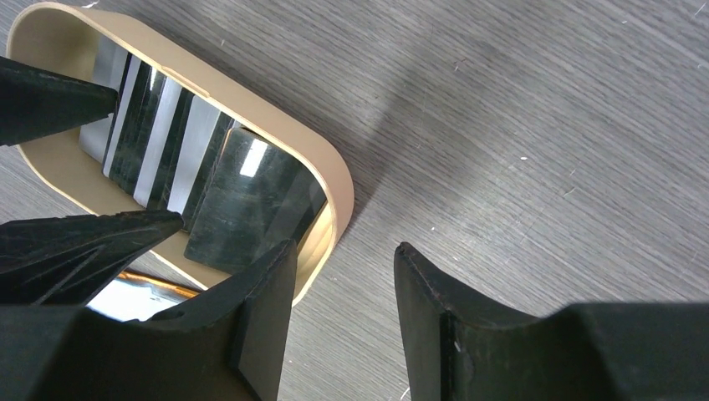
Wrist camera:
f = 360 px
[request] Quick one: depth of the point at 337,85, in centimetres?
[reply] Roughly 18.3 centimetres
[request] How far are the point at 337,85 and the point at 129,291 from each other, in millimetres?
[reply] Roughly 237 millimetres
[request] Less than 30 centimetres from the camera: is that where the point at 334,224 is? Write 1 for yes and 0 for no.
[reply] 1
